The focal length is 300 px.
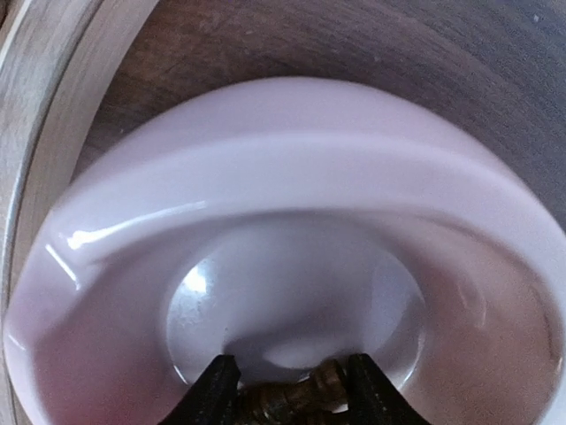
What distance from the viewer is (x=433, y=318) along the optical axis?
8.1cm

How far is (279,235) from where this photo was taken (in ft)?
0.248

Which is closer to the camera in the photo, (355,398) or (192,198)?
(192,198)

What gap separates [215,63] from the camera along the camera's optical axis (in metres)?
0.072

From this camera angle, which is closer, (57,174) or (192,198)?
(192,198)

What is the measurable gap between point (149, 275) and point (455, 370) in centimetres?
9.3

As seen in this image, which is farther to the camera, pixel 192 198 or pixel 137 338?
pixel 137 338

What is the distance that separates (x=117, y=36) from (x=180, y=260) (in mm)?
62

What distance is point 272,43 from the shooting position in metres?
0.071

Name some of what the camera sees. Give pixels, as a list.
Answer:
- pink plastic double bowl [291, 168]

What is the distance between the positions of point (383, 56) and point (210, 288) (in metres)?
0.080

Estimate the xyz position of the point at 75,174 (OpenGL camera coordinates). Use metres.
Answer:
(-0.067, 0.011, -0.078)

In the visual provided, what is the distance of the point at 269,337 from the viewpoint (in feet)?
0.275

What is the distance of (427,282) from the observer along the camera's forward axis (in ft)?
0.252

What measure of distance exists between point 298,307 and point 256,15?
0.268 feet

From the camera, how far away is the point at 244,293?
8.0 cm

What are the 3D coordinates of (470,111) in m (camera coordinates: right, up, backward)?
(0.055, 0.030, -0.076)

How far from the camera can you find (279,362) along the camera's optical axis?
0.281 ft
